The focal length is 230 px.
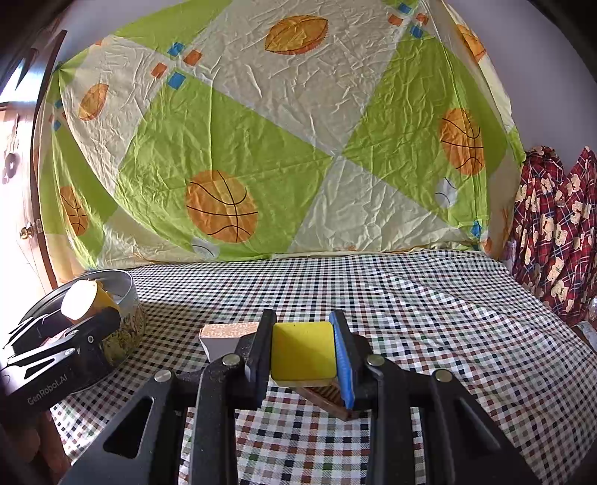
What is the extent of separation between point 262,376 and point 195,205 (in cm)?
44.0

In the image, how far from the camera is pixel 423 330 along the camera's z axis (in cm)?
24.4

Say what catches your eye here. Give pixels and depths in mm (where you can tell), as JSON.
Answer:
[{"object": "brown comb", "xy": [325, 397], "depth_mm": 160}, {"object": "yellow square block", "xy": [302, 351], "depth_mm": 94}, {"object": "smiley box", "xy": [84, 300]}, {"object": "tin", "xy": [129, 310], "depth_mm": 232}]

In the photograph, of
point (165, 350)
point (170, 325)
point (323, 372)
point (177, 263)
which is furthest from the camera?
point (177, 263)

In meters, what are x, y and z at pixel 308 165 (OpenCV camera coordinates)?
(0.014, -0.173, 0.410)

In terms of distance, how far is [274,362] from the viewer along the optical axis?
0.301 ft

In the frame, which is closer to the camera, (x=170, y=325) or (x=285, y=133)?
(x=170, y=325)

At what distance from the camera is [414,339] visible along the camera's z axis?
0.23 metres

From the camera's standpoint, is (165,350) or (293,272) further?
(293,272)

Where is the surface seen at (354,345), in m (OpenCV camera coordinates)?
(0.021, 0.035, 0.085)

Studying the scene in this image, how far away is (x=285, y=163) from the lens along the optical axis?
1.341ft

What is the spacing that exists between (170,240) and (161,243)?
3.1 centimetres

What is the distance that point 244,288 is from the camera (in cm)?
38.4

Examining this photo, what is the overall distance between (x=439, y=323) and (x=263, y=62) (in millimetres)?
543

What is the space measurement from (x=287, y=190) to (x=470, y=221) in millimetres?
422

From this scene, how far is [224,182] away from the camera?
1.374 ft

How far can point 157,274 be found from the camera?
461 millimetres

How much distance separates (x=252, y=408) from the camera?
0.209 feet
